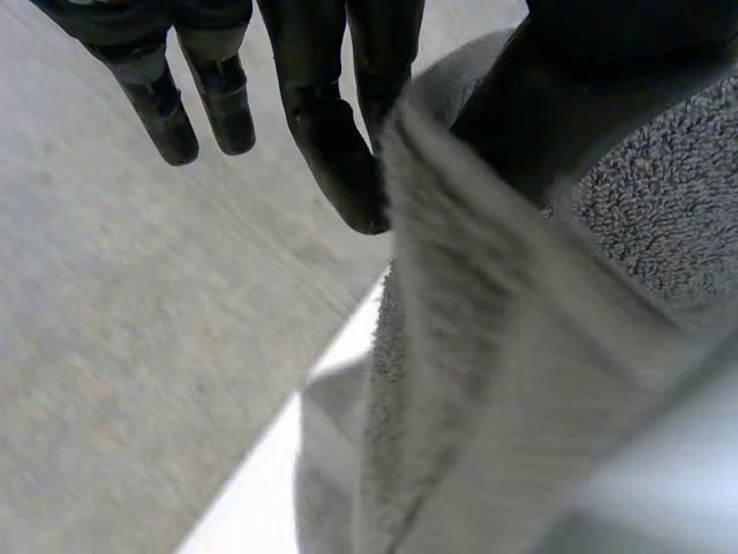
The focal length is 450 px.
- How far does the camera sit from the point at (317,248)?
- 67.9 centimeters
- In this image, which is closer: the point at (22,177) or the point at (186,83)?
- the point at (22,177)
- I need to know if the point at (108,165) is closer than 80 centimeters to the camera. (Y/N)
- Y
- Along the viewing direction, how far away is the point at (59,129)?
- 55.0 centimeters
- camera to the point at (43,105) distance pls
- 54.7 centimeters
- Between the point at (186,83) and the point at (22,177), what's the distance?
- 24.1 centimeters
